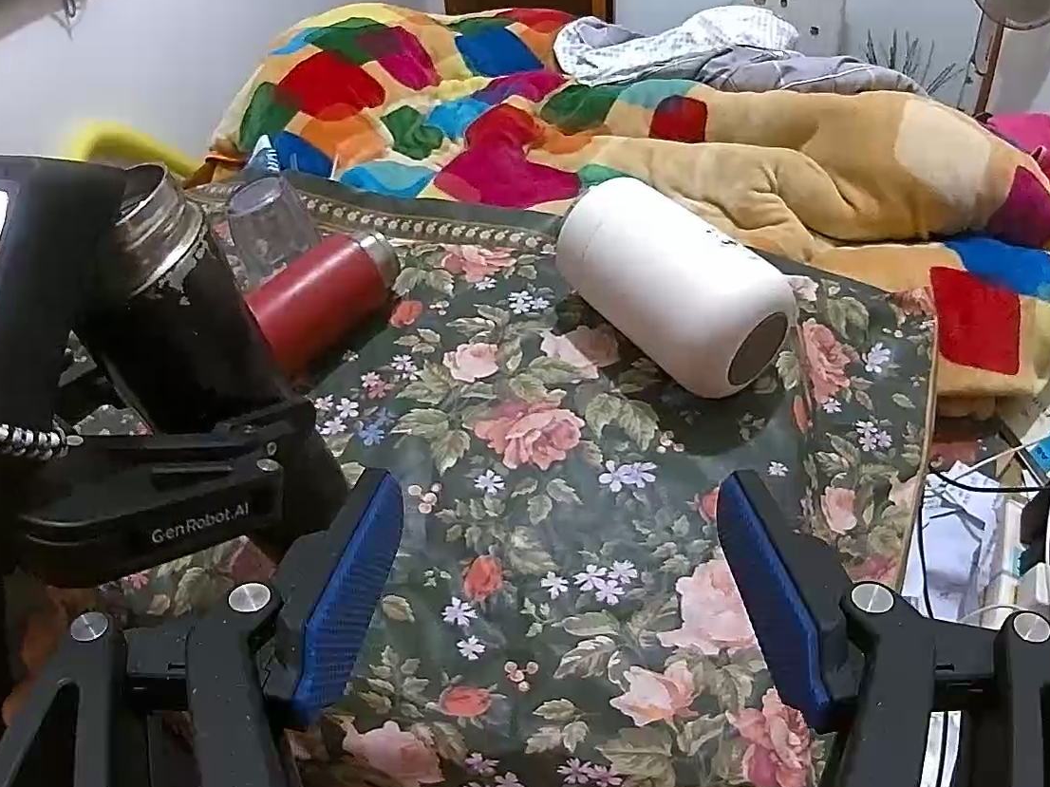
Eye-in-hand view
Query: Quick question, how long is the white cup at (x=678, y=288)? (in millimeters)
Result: It comes to about 147 mm.
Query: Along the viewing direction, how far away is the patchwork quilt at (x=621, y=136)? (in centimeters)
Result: Looks like 78.4 cm.
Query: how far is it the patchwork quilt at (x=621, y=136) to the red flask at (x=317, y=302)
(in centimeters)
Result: Looks like 55.9 cm.
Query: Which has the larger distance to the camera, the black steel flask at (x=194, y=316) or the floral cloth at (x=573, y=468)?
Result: The floral cloth is further.
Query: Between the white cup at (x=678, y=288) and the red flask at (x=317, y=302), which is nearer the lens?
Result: The white cup is closer.
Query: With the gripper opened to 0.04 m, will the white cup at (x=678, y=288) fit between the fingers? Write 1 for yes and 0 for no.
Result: 0
